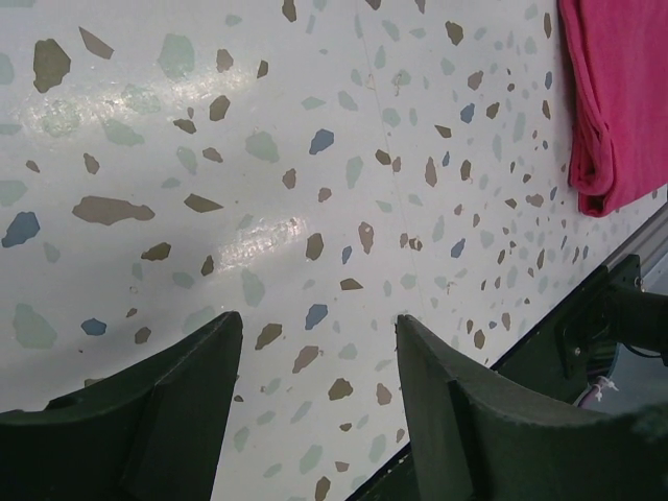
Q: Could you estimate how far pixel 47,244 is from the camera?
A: About 16.4 centimetres.
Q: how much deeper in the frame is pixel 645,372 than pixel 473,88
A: Just about 29.9 centimetres.
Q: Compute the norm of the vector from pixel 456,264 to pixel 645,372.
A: About 49.5 centimetres.
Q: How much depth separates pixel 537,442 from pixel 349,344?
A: by 21.8 centimetres
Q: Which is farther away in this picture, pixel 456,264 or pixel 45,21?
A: It's pixel 456,264.
